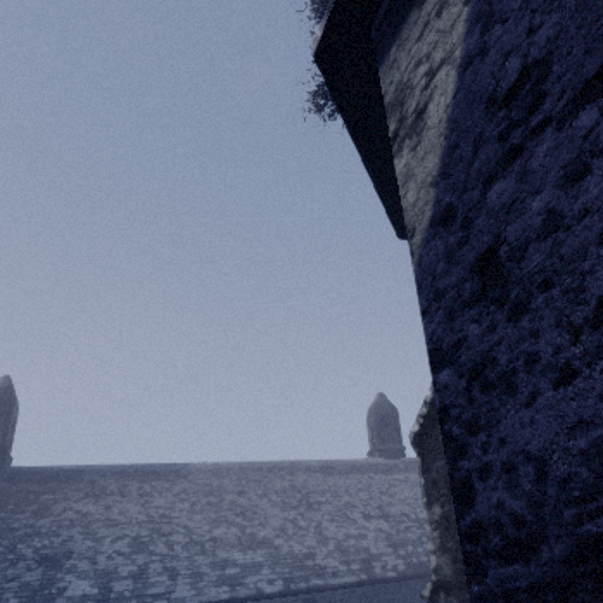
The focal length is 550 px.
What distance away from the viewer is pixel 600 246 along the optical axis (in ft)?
7.96

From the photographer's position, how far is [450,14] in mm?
4049

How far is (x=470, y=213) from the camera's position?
3516 mm

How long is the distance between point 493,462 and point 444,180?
1.99 m

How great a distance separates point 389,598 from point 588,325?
2226 centimetres

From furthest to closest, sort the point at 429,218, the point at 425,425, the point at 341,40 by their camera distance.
the point at 425,425 > the point at 341,40 > the point at 429,218

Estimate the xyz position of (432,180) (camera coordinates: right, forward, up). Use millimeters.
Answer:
(1016, 4055, 915)

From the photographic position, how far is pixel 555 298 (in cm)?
268

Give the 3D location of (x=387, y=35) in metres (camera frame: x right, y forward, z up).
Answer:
(0.86, 5.17, 2.54)

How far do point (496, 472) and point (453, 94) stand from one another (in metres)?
2.64

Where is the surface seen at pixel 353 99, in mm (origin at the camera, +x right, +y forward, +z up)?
(623, 6100, 2247)

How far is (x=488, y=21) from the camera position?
3540mm

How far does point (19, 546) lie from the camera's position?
21.5m

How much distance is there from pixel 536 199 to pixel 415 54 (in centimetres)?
227

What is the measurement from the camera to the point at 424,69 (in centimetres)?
437

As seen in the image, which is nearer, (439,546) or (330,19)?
(330,19)

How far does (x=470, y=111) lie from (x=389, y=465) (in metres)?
29.3

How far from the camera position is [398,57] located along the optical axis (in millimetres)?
4891

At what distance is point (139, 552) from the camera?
2175cm

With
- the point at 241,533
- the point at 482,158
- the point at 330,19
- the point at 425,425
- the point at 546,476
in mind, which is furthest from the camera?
the point at 241,533

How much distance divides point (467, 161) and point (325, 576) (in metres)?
21.1

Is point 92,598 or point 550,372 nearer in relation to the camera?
point 550,372

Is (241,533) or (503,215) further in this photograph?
(241,533)
